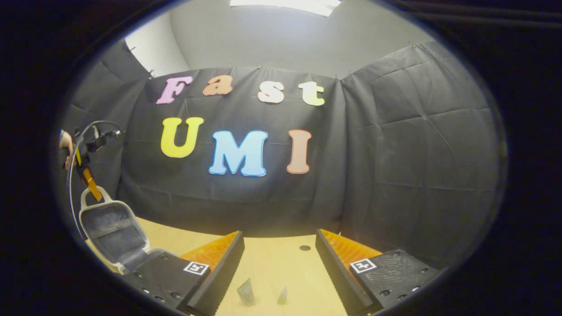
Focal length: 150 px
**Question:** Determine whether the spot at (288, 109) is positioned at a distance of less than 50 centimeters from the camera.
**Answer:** no

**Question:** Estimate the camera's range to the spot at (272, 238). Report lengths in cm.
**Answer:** about 65.8 centimeters

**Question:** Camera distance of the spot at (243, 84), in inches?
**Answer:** about 32.2 inches

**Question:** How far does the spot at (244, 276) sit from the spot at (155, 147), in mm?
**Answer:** about 847 millimeters

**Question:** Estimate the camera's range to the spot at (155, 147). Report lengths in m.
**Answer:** about 0.640 meters

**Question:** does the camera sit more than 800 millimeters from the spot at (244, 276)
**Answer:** no

